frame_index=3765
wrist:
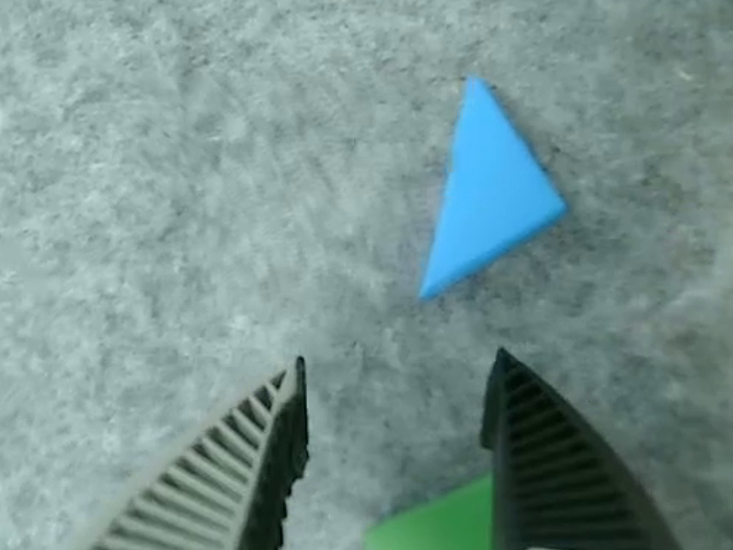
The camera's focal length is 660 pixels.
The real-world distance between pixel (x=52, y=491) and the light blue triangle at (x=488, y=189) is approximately 11.7 cm.
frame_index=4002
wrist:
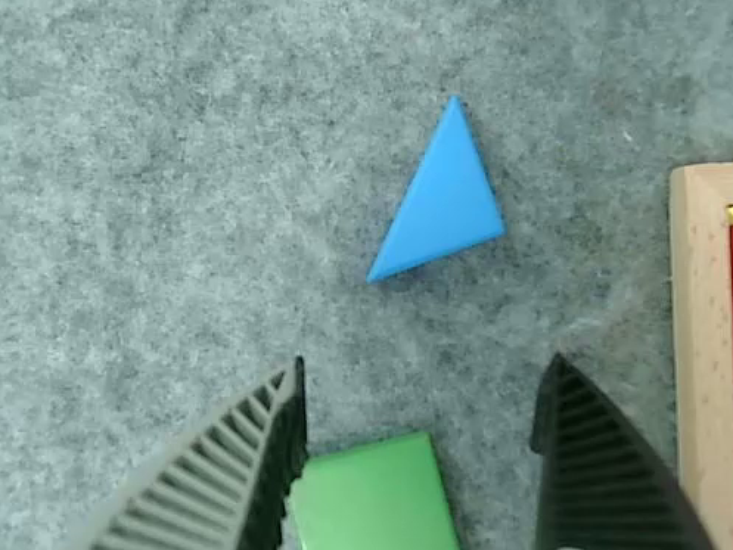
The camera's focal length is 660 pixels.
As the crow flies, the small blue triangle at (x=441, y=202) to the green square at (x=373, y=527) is 7.6 cm.
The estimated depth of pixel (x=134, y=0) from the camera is 16.4 cm.
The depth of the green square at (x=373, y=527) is 15.2 cm.
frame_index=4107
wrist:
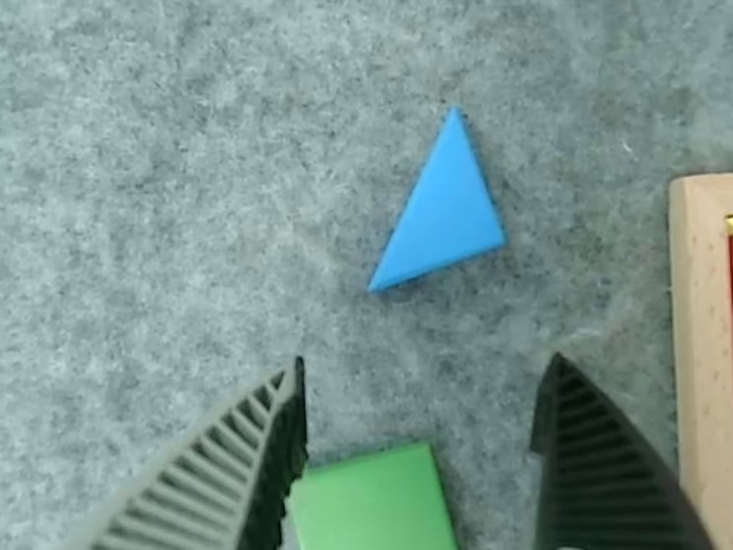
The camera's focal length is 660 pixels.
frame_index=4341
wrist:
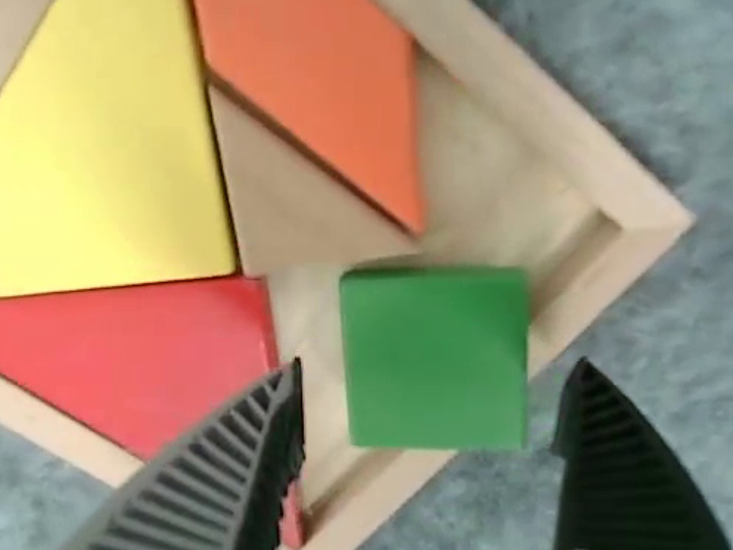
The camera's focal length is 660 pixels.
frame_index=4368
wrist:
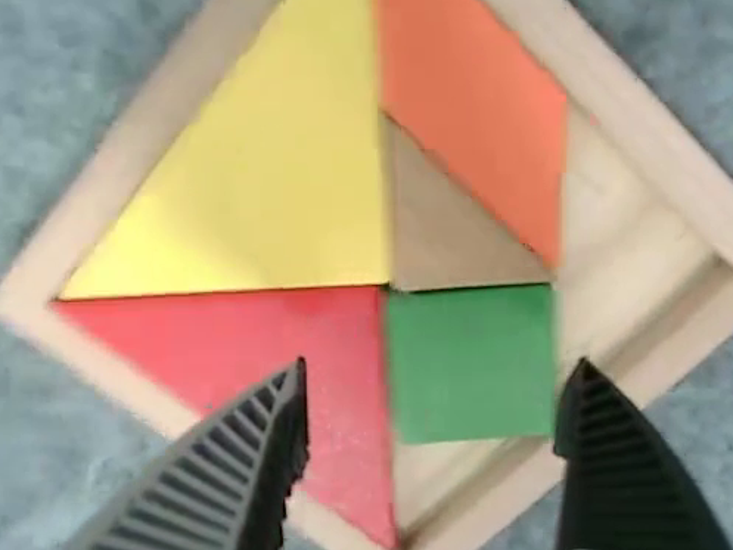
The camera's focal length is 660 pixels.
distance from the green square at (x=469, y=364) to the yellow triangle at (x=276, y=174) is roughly 5.9 cm
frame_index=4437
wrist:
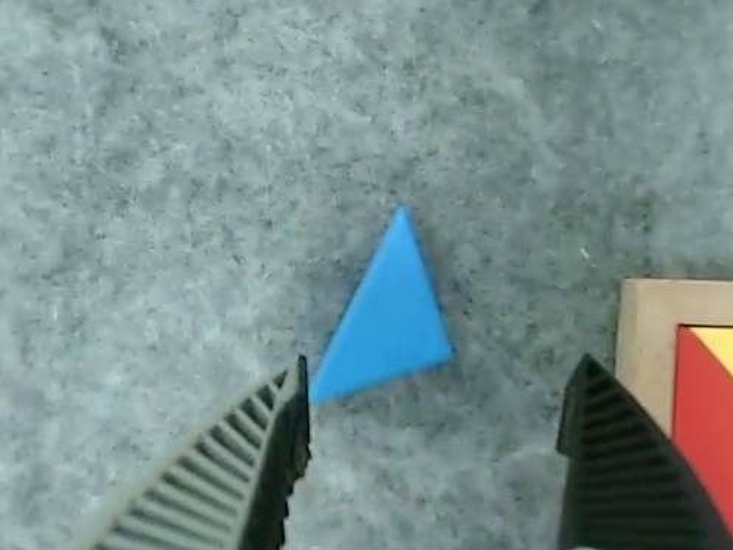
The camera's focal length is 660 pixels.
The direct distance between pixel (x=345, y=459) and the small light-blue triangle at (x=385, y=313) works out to 3.6 cm.
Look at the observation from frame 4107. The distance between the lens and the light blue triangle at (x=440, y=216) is 15.3 cm.
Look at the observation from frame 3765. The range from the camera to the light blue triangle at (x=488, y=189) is 13.8 cm.
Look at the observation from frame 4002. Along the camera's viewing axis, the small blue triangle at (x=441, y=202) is 15.2 cm out.
